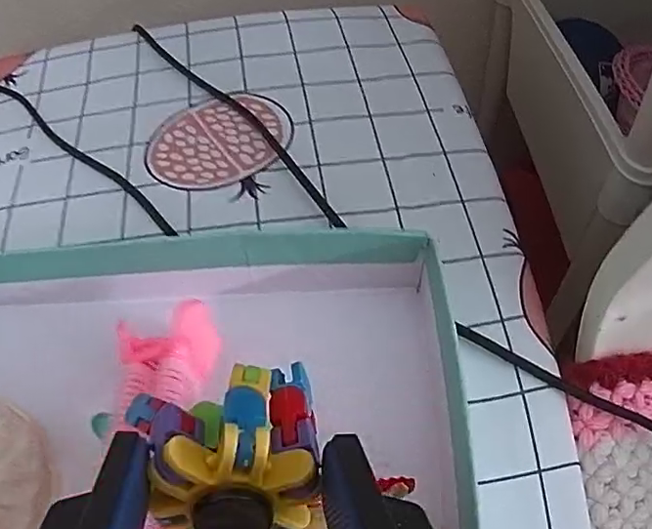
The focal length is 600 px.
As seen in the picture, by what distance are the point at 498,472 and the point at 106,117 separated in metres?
0.248

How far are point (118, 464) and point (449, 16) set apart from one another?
1.385 ft

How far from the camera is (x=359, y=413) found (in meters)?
0.196

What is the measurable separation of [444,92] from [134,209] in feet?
0.540

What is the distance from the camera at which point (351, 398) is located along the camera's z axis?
0.199m

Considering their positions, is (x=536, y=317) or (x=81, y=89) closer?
(x=536, y=317)

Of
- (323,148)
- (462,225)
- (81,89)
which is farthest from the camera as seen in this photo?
(81,89)

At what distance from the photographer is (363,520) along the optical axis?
92 mm

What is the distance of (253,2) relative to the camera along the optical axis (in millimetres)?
410

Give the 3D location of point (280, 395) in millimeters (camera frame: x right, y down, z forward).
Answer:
(-10, 28, 127)

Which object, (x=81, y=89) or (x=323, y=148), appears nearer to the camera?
(x=323, y=148)

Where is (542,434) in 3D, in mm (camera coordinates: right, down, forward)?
(78, 58, 197)

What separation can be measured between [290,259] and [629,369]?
0.132 meters

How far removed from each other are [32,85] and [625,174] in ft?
1.053

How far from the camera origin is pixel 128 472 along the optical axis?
0.099m

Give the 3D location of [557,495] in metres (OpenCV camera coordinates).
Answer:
(0.082, 0.077, 0.185)

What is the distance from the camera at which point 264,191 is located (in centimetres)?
25.9

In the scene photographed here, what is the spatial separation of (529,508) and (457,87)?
0.209 m

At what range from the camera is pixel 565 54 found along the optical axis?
30.0cm

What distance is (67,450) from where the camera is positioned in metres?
0.187

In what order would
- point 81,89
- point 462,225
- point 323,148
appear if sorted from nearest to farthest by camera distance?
point 462,225 < point 323,148 < point 81,89

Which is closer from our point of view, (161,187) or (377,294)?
(377,294)

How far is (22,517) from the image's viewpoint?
0.143 m
